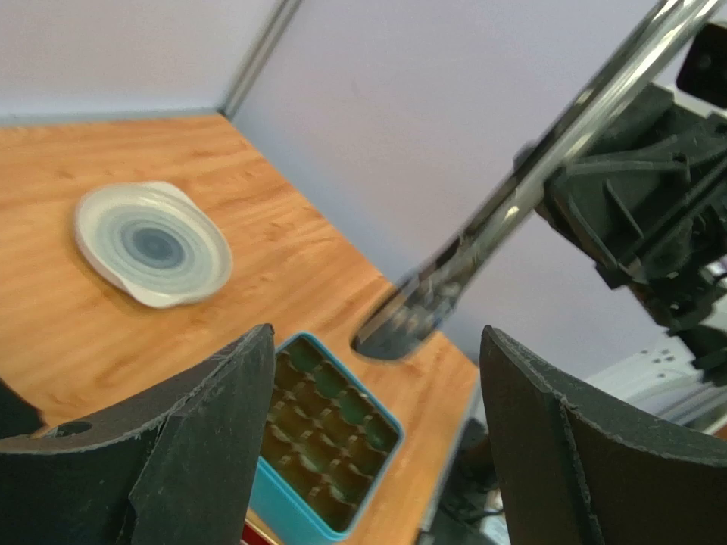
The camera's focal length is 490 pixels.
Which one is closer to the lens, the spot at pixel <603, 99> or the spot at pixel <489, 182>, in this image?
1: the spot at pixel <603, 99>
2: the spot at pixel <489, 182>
1

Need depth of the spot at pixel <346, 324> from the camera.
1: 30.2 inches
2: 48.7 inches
1

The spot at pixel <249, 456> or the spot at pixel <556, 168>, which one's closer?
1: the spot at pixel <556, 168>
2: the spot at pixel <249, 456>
2

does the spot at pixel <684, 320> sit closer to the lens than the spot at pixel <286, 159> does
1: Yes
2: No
1

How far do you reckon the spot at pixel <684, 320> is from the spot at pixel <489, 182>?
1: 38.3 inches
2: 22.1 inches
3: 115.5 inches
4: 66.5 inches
2

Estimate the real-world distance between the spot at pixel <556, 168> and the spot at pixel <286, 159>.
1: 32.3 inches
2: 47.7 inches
1

